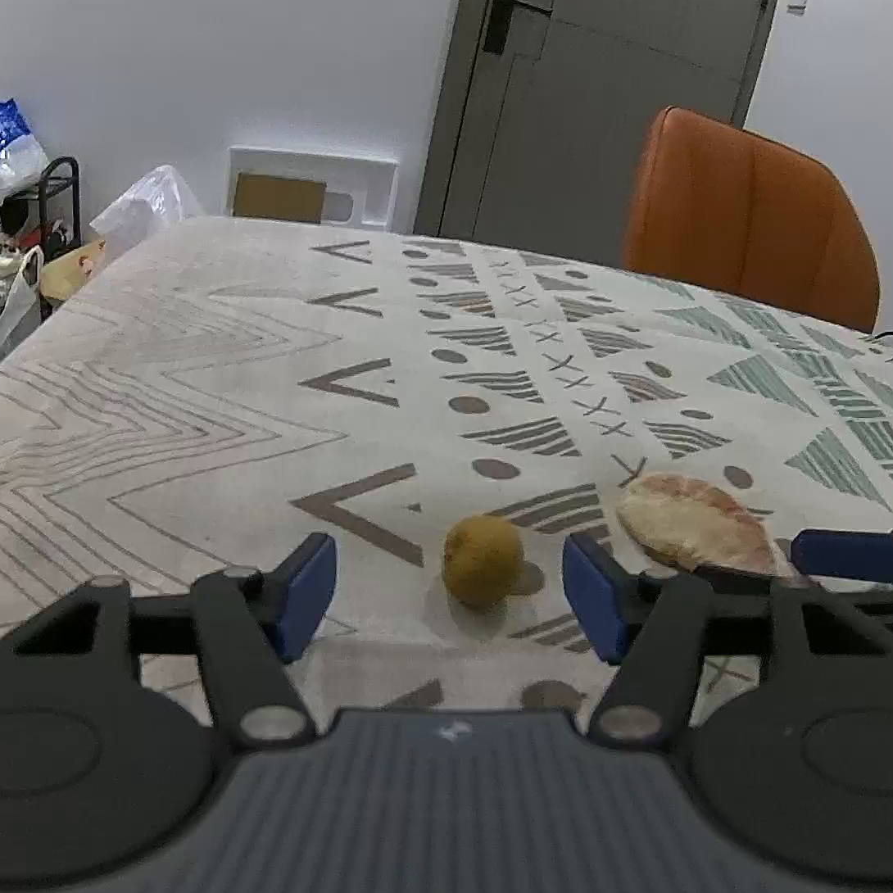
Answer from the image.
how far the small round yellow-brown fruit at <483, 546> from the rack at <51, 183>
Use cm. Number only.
172
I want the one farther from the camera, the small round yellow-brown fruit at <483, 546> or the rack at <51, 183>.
rack
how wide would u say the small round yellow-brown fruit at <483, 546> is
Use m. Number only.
0.02
